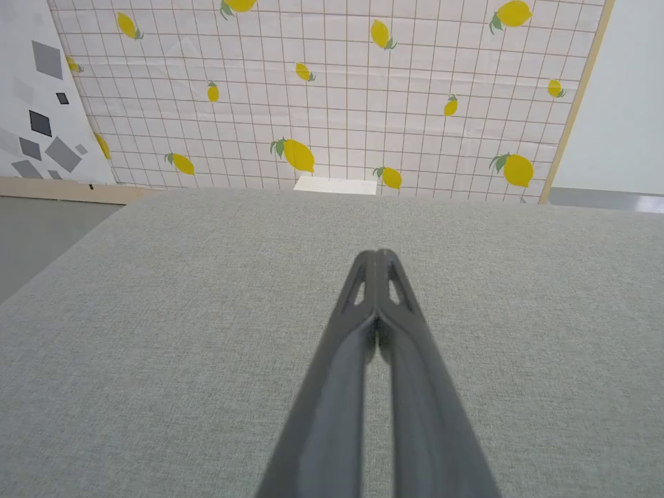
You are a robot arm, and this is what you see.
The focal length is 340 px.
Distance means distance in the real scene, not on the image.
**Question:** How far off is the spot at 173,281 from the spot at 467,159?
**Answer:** The spot at 467,159 and the spot at 173,281 sit about 79.4 cm from each other.

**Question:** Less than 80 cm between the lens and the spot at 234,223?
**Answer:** yes

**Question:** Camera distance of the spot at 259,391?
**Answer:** The spot at 259,391 has a depth from the camera of 23.0 cm.

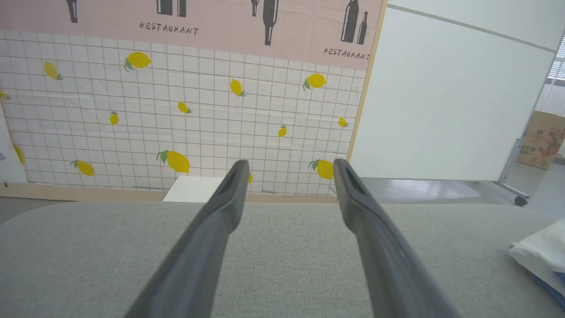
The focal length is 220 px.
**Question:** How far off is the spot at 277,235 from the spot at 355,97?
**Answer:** The spot at 355,97 and the spot at 277,235 sit about 68.2 cm from each other.

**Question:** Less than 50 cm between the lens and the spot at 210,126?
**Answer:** no

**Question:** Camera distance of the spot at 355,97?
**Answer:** The spot at 355,97 has a depth from the camera of 83.3 cm.

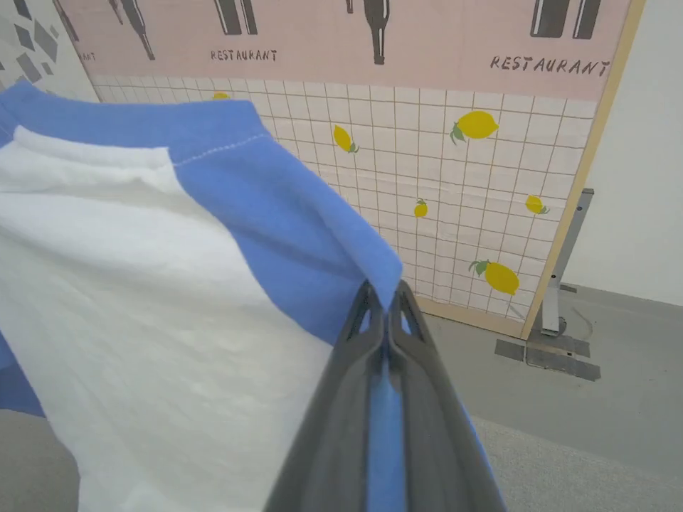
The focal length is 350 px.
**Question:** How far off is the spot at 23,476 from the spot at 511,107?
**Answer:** The spot at 511,107 and the spot at 23,476 sit about 86.8 cm from each other.

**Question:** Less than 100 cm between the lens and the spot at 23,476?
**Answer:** yes

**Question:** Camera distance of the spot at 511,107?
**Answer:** The spot at 511,107 has a depth from the camera of 57.7 cm.

